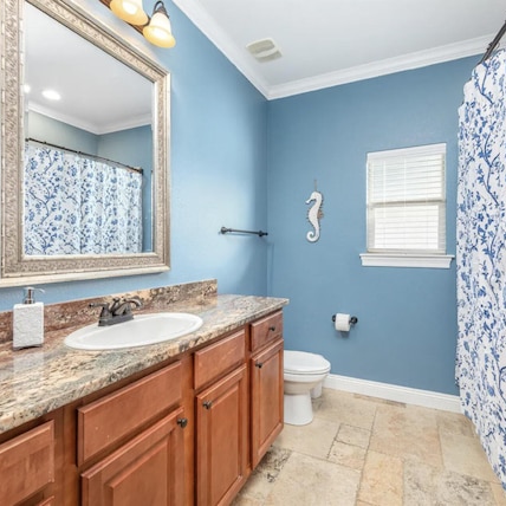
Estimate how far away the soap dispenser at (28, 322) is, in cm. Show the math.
Edge pixels: (28, 286), (28, 348)
Real span ≈ 19.0 cm
Span in pixels = 348 − 286 = 62 px
Focal length ≈ 300 px
Distance from the camera = focal length × real span ÷ span in pixels = 300 × 19.0 ÷ 62 = 91.9 cm
